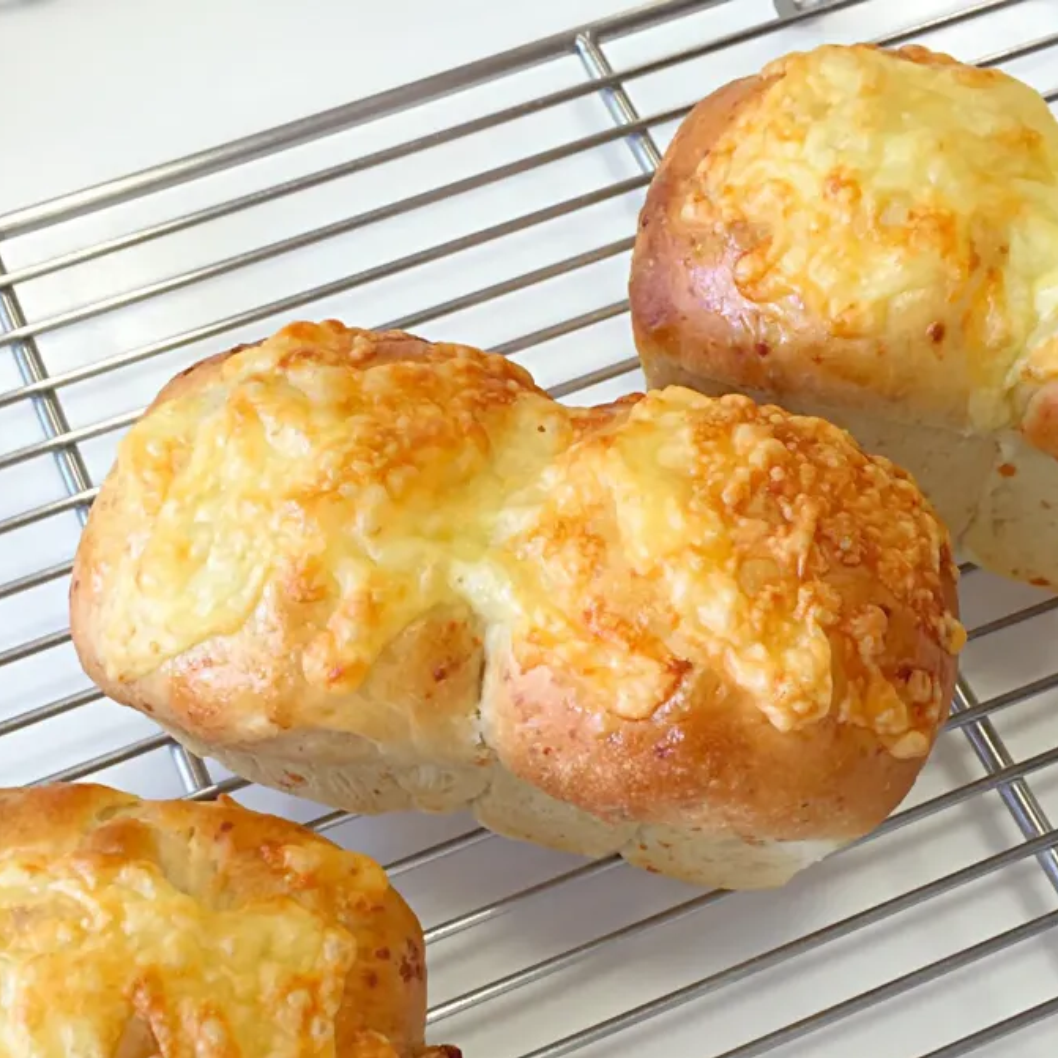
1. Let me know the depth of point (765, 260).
39.1 centimeters
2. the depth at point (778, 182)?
39.3 centimeters
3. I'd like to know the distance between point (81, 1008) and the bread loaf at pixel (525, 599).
9.5 centimeters
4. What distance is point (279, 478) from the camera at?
36.6 centimeters
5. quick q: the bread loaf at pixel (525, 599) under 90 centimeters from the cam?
yes
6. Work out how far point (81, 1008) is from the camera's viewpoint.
33.5 centimeters
